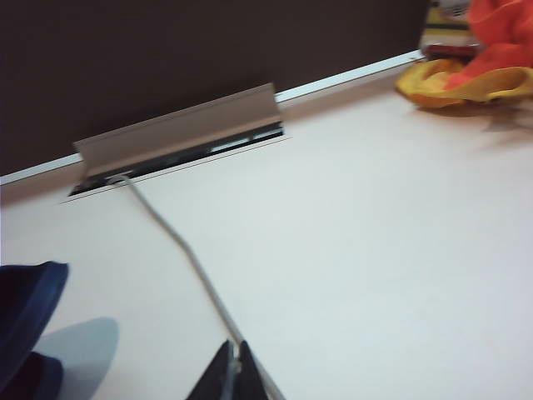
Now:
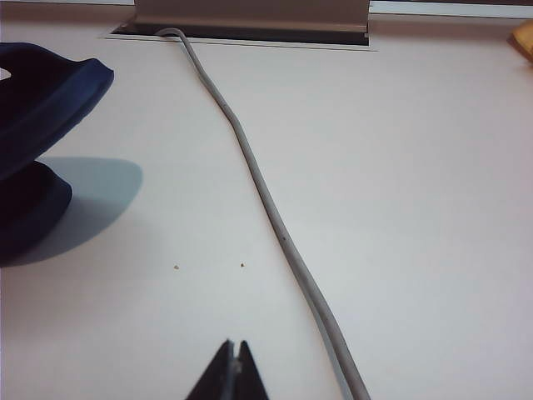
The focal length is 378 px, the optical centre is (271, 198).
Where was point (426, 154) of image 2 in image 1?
[346, 222]
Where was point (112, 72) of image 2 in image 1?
[66, 265]
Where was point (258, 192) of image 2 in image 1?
[217, 308]
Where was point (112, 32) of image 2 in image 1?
[69, 194]
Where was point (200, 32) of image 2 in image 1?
[141, 168]
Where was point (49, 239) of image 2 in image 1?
out of view
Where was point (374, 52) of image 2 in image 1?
[289, 139]
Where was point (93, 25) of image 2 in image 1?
[51, 192]
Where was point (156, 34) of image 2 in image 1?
[106, 184]
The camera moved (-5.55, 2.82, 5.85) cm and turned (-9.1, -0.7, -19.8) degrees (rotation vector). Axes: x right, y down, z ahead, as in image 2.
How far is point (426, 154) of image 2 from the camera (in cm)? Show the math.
Same point in image 1: (346, 222)
Lens distortion: small
With the camera's turn undone = (346, 222) rotated by (9.1, 0.7, 19.8) degrees = (348, 188)
Shift in x = 348 - 426 = -78 px
Pixels from centre = 348 - 271 = 77 px
Depth = (focal length · move right - pixels from centre · move ahead) / shift = (378 · (-5.55) - 77 · 5.85) / (-78) = (-2097.9 - 450.45) / (-78) = -2548.35 / (-78) = 32.7 cm
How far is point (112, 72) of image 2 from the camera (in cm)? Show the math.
Same point in image 1: (66, 265)
Lens distortion: small
With the camera's turn undone = (66, 265) rotated by (9.1, 0.7, 19.8) degrees = (72, 134)
Shift in y = 134 - 72 = 62 px
Pixels from centre = 134 - 198 = -64 px
Depth = (focal length · move down - pixels from centre · move ahead) / shift = (378 · 2.82 - (-64) · 5.85) / 62 = (1065.96 - (-374.4)) / 62 = 1440.36 / 62 = 23.2 cm
